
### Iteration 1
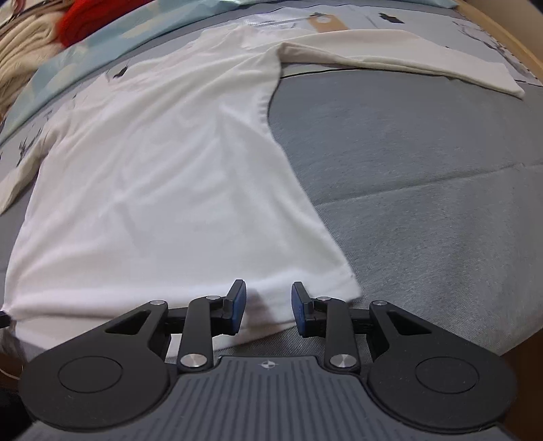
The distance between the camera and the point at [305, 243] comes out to 20.5cm.

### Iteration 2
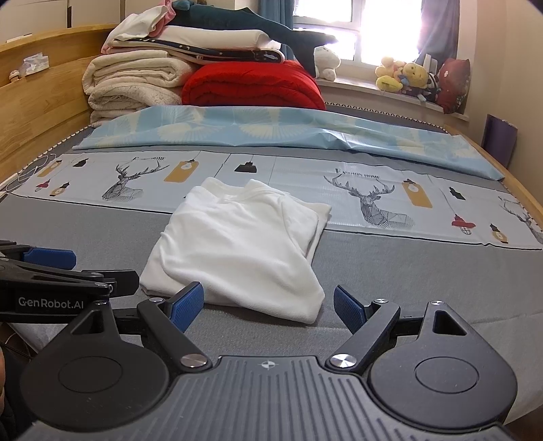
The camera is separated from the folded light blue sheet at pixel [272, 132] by 80.7cm.
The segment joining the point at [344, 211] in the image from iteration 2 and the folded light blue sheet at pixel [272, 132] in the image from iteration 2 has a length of 43.5cm.
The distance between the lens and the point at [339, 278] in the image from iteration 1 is 17.5cm.
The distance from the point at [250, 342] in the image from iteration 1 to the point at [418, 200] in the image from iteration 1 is 19.0cm.
